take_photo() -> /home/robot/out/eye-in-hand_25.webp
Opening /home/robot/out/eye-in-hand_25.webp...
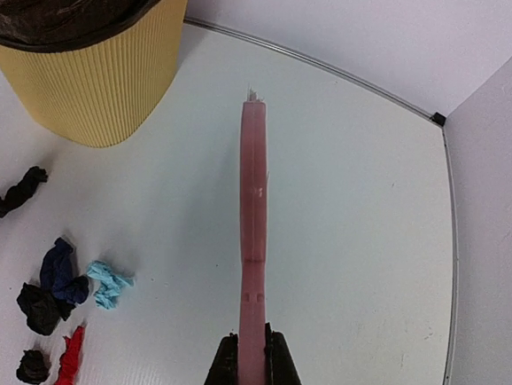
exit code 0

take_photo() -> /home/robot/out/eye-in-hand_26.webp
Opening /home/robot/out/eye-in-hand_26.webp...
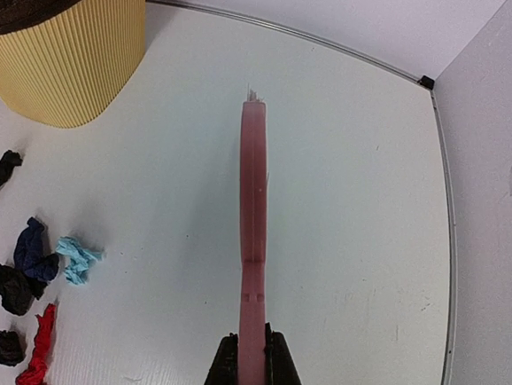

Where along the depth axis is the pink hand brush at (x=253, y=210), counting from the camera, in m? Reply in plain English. The camera sees the pink hand brush at (x=253, y=210) at a depth of 0.111 m.
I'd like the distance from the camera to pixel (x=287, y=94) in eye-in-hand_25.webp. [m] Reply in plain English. In camera coordinates, pixel (x=287, y=94) in eye-in-hand_25.webp has a depth of 0.475 m.
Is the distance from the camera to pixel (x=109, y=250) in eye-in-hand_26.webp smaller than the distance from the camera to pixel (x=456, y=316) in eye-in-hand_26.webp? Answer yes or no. Yes
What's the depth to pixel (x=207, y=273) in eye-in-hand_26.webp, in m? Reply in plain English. Pixel (x=207, y=273) in eye-in-hand_26.webp has a depth from the camera of 0.309 m.
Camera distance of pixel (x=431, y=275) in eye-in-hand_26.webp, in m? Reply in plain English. The z-distance from the camera to pixel (x=431, y=275) in eye-in-hand_26.webp is 0.361 m.
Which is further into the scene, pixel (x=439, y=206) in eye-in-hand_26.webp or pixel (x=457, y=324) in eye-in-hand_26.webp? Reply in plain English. As for pixel (x=439, y=206) in eye-in-hand_26.webp and pixel (x=457, y=324) in eye-in-hand_26.webp, the farther away is pixel (x=439, y=206) in eye-in-hand_26.webp.
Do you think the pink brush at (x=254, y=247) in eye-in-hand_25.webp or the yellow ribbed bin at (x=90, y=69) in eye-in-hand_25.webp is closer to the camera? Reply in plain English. Comparing the pink brush at (x=254, y=247) in eye-in-hand_25.webp and the yellow ribbed bin at (x=90, y=69) in eye-in-hand_25.webp, the smaller distance from the camera belongs to the pink brush.
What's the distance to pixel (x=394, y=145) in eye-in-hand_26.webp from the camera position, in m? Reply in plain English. The distance from the camera to pixel (x=394, y=145) in eye-in-hand_26.webp is 0.438 m.
